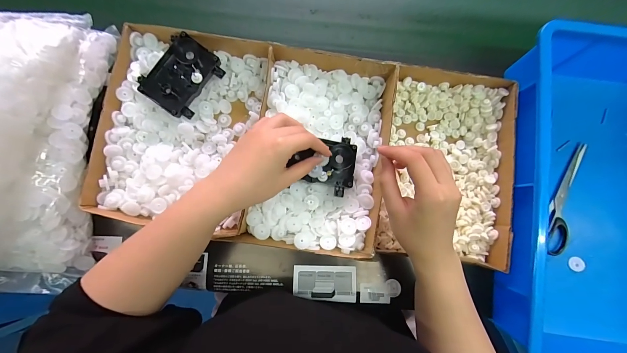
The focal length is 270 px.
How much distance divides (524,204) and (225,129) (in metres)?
0.404

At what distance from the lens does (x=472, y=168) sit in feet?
1.243

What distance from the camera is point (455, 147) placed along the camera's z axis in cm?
39.5

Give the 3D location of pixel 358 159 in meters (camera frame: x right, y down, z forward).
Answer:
(0.064, -0.025, 0.386)

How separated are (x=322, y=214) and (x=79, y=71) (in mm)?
375

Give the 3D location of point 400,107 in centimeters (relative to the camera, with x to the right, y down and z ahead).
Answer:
(13.0, -10.2, 40.0)

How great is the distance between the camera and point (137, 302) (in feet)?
0.902

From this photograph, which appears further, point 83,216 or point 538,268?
point 83,216

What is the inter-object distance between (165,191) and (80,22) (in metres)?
0.242

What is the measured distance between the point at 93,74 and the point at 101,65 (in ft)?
0.065

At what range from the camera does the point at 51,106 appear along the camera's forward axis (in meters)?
0.328

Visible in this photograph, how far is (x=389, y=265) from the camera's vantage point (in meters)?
0.388

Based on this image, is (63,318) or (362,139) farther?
(362,139)

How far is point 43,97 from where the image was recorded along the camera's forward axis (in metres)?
0.313

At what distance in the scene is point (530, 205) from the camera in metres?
0.317

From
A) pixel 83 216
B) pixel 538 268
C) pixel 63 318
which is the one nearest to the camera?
pixel 63 318

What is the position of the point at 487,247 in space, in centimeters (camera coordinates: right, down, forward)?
(23.6, 9.7, 36.5)

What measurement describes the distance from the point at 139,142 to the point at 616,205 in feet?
2.265

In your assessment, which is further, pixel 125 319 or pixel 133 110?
pixel 133 110

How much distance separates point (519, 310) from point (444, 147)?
8.68 inches

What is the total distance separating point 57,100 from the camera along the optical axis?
332 millimetres

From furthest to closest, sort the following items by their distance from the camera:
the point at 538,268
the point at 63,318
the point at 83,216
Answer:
1. the point at 83,216
2. the point at 538,268
3. the point at 63,318

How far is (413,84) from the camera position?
1.282 feet
